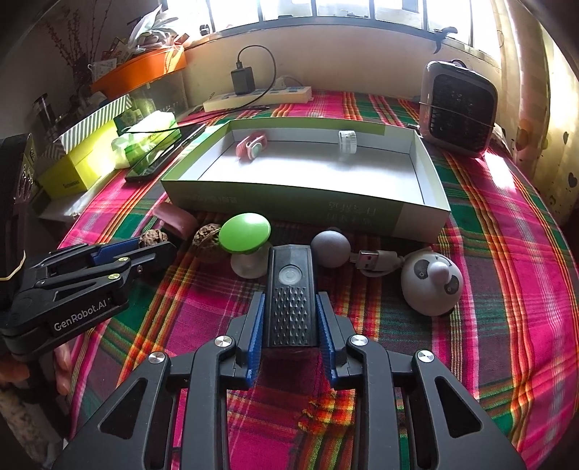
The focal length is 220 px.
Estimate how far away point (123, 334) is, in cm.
12.3
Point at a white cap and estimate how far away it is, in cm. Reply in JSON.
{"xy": [347, 142], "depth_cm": 21.6}
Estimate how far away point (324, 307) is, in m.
0.10
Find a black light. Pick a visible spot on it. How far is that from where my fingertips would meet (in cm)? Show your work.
Where the fingertips would meet: pixel (289, 303), depth ≈ 12.9 cm
Black light: pixel (291, 289), depth ≈ 11.3 cm
Ahead = object depth − fingertip depth = 11.3 − 12.9 = -1.6 cm
Right of the fingertips ≈ 0.1 cm
Down from the fingertips ≈ -1.2 cm
Straight-line distance = √(ahead² + right² + down²) = √((-1.6)² + 0.1² + (-1.2)²) = 2.0 cm
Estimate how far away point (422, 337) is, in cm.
10.7
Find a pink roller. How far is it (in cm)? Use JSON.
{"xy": [250, 146], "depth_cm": 23.8}
